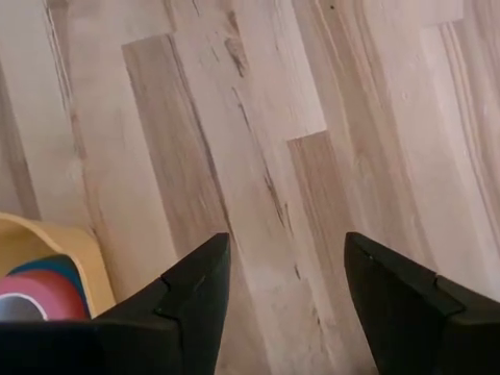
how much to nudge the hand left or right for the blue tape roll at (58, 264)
Left: 5.3 inches.
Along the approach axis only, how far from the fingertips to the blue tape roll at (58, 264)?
3.2 inches.
